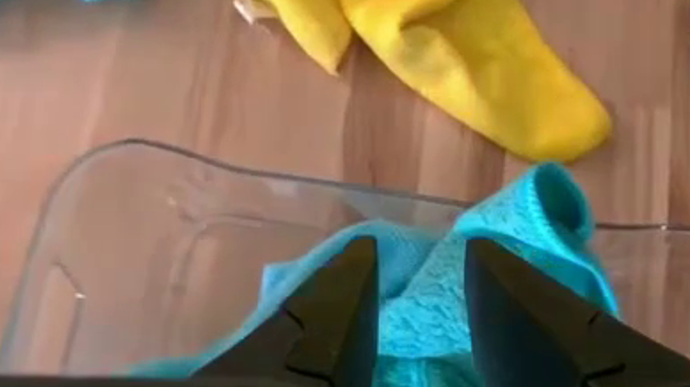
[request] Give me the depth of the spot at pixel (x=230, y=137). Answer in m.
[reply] 0.316 meters
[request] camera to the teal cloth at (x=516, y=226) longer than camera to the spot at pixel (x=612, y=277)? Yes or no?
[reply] no
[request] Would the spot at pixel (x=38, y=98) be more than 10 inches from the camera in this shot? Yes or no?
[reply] yes
